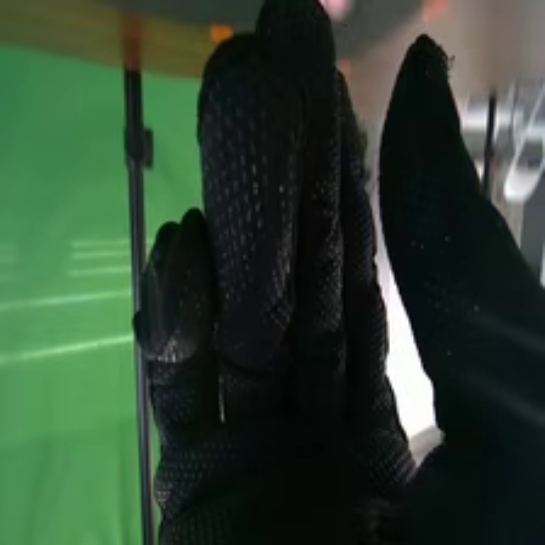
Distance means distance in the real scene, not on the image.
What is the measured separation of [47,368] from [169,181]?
24.58 inches

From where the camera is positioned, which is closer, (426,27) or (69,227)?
(426,27)

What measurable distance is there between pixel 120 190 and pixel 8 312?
17.85 inches

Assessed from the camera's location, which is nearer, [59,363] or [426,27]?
[426,27]

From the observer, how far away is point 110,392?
1174 mm

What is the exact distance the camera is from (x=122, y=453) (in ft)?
4.025

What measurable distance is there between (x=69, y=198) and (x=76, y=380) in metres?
0.418

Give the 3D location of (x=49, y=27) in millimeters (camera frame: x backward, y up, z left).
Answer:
(-271, 136, 223)

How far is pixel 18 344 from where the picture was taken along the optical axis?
1.019 m

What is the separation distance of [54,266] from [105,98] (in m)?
0.408

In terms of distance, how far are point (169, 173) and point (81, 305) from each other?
0.453 metres

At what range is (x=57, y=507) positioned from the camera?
1.142 metres

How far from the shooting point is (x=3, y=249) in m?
0.968

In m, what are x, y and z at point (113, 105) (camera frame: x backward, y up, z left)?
(-1.047, 0.356, 0.622)

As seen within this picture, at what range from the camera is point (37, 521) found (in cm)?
111.7

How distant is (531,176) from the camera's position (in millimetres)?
2550

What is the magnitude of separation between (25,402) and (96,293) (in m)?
0.339

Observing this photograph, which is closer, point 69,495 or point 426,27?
point 426,27

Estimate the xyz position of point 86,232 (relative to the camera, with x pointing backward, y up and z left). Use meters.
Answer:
(-1.061, 0.084, 0.734)

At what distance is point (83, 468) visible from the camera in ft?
3.836

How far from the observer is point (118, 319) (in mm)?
1147
